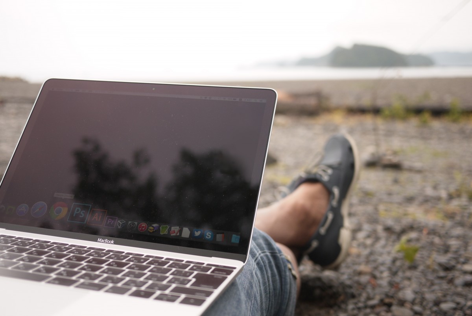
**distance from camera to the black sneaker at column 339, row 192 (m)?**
0.903

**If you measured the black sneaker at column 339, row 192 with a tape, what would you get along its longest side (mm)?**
270

